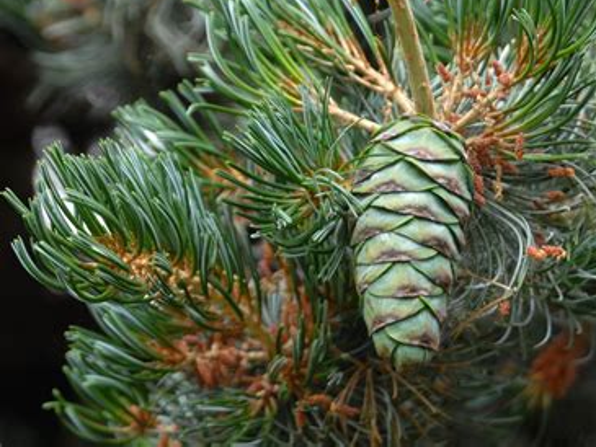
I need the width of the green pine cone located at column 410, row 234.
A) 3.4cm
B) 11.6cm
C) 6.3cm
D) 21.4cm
A)
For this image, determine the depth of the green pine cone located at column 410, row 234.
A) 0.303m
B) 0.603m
B)
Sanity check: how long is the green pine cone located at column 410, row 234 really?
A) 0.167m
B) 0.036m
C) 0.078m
C)
